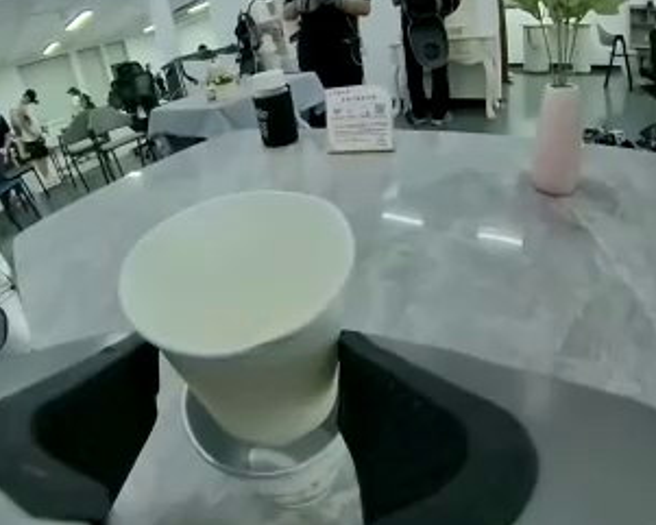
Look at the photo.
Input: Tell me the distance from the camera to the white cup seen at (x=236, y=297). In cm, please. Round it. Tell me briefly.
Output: About 8 centimetres.
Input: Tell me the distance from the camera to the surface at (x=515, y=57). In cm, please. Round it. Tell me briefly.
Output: About 380 centimetres.
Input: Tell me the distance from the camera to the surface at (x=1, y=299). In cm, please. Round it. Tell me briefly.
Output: About 142 centimetres.
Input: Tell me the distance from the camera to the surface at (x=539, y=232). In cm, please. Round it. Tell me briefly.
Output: About 33 centimetres.
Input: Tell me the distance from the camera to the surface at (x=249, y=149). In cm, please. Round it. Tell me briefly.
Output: About 67 centimetres.
